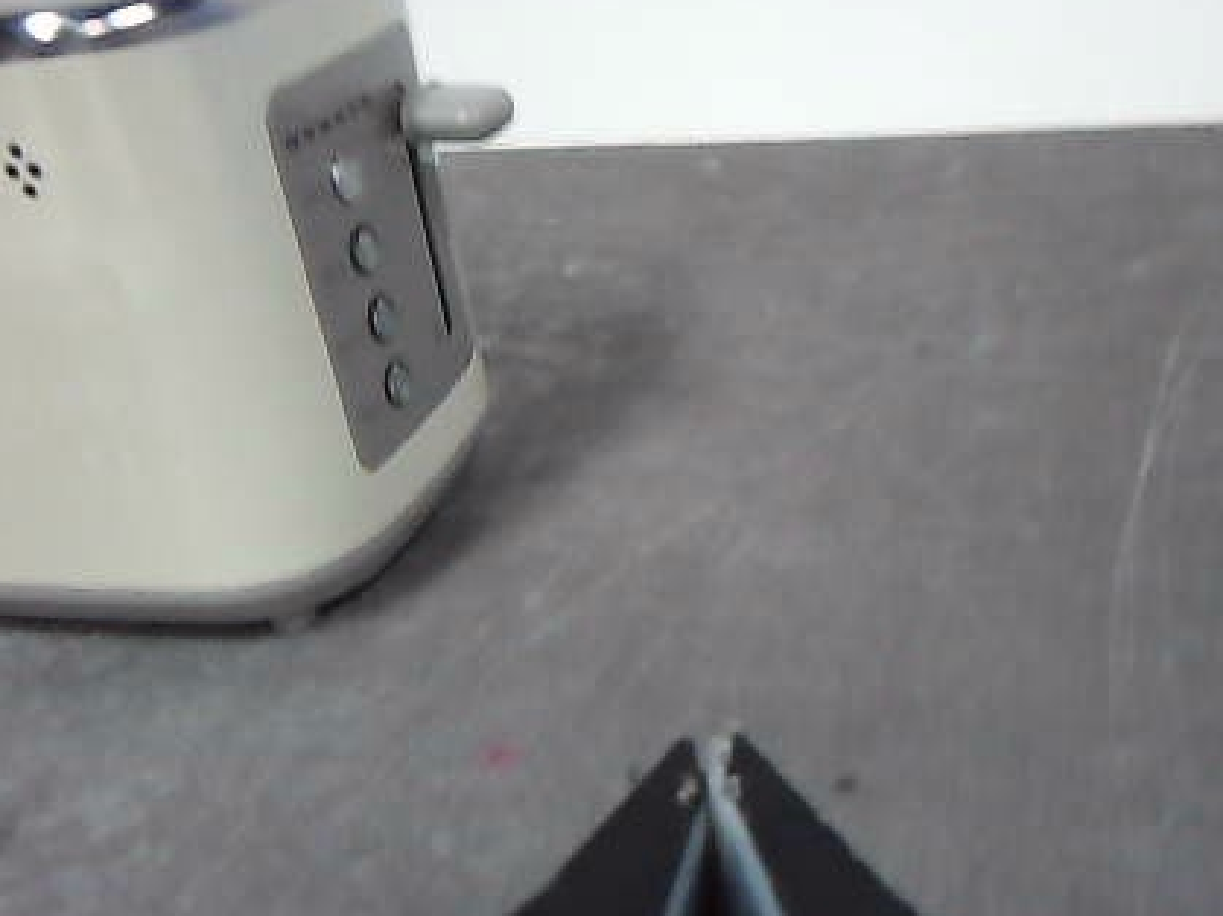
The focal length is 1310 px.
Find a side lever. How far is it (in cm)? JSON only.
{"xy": [459, 109], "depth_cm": 37.4}
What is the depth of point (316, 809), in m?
0.329
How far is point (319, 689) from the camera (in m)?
0.369
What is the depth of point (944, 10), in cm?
70.5
